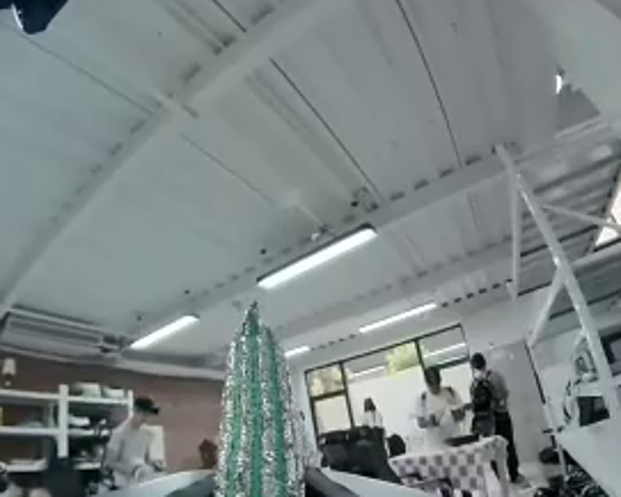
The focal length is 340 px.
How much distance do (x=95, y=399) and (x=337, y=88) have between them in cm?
445.9

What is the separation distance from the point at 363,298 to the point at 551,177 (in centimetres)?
383.4

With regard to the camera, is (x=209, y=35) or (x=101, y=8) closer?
(x=101, y=8)

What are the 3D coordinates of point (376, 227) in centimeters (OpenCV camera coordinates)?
(61.1, -19.4, 320.2)

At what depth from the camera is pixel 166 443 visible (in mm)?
4400

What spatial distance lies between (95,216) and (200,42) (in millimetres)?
1688

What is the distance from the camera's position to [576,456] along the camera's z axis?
158.8 centimetres

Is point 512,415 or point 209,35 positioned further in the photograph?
point 512,415

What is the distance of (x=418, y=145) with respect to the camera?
2.690 meters

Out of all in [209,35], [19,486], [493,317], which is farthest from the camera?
[493,317]

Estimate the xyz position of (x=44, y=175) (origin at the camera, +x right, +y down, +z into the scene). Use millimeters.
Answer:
(-1850, -586, 2041)

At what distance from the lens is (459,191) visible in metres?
2.907

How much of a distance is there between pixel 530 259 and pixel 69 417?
5.019m

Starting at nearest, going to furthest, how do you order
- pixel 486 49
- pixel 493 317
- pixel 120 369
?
1. pixel 486 49
2. pixel 120 369
3. pixel 493 317

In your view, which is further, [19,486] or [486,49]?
[19,486]

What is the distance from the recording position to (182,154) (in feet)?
7.522

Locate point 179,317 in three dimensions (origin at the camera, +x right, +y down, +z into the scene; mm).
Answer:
(-1496, 771, 3715)

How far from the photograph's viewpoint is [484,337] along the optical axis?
5.418 metres

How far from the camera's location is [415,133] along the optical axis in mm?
2575

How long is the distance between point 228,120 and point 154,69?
561mm

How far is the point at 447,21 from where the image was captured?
1.828 meters

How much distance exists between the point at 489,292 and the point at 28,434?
7042mm

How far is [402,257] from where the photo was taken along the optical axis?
14.170ft
